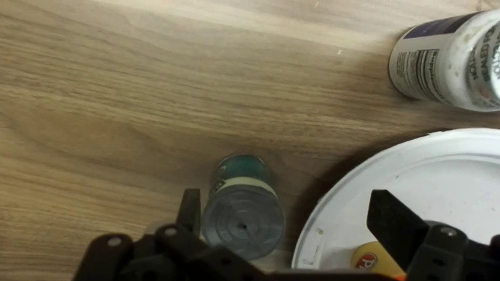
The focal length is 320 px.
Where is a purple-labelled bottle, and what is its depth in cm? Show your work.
Position in the image: (431, 64)
Endpoints: (443, 18), (443, 104)
Apparent span = 104 - 18 = 86 px
Actual span ~ 4.5 cm
Distance from the camera = focal length * actual span / apparent span = 320 * 4.5 / 86 = 16.7 cm
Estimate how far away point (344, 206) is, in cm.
21.4
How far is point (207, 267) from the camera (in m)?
0.088
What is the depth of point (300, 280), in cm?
9.2
